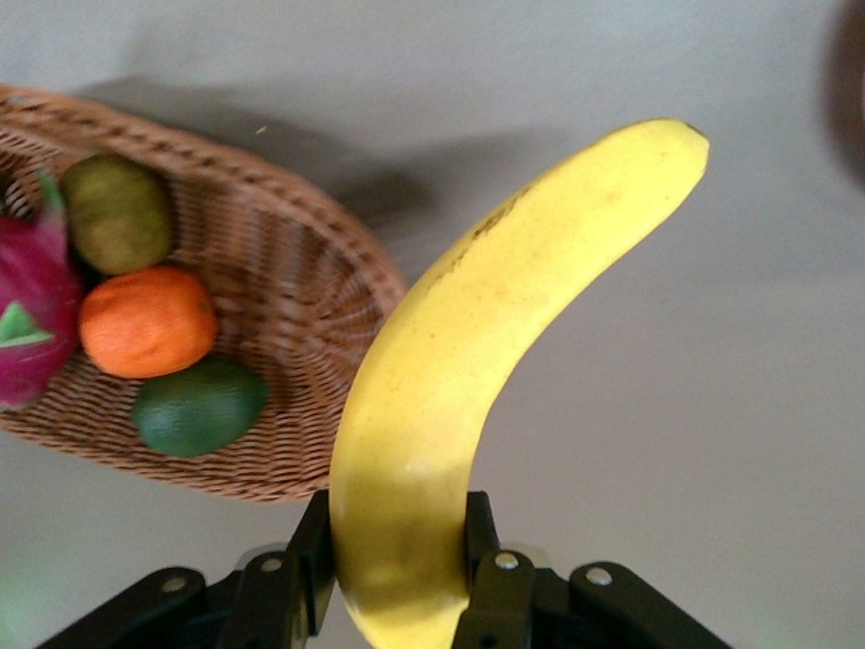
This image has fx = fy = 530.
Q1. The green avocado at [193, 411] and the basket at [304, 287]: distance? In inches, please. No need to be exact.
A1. The segment joining the green avocado at [193, 411] and the basket at [304, 287] has a length of 4 inches.

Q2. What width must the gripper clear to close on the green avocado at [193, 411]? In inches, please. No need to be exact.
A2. Measured across, the green avocado at [193, 411] comes to 2 inches.

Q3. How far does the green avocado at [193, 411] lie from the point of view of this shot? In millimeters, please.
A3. The green avocado at [193, 411] appears at a camera distance of 346 millimeters.

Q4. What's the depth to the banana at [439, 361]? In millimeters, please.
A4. The banana at [439, 361] lies at roughly 123 millimeters from the camera.

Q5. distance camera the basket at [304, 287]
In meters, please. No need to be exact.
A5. From the viewpoint of this photo, the basket at [304, 287] is 0.35 meters away.

